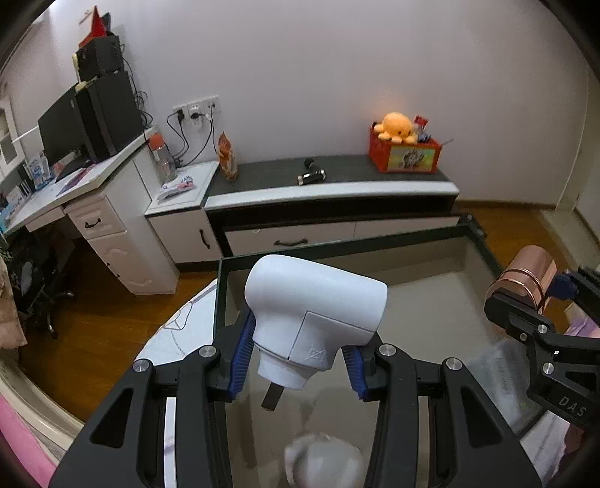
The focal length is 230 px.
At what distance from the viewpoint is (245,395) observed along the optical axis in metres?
0.164

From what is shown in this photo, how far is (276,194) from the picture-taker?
90.8 cm

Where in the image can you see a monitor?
(60, 131)

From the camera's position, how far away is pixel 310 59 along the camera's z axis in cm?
77.8

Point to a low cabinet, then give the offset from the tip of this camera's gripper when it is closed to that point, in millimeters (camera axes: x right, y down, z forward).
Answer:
(330, 188), offset (147, -274, 784)

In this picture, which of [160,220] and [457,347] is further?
[160,220]

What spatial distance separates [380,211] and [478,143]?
96.9cm

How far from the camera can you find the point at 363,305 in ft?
0.240

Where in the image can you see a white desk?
(93, 180)

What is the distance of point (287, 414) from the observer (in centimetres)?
15.3

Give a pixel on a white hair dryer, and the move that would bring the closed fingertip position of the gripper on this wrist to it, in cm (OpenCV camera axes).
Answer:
[315,312], offset (0.7, -1.3, -5.6)

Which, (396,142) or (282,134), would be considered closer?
(396,142)

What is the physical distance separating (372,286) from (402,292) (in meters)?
0.175

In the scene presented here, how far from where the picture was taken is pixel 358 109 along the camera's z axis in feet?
3.160

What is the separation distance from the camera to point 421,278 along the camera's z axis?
0.766 feet

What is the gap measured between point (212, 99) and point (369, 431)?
121.3 cm

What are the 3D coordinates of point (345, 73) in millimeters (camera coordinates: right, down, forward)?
(235, -801, 827)

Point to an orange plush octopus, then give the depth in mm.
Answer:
(398, 128), 844 mm

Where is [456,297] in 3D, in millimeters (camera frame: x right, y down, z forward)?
(183, 57, 210)

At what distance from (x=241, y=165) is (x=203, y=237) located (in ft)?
1.371

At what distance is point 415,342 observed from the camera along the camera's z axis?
0.185 meters

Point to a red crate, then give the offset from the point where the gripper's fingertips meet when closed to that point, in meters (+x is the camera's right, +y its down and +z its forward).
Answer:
[405, 156], offset (0.516, -0.456, 0.797)

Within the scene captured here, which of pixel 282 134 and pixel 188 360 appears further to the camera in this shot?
pixel 282 134
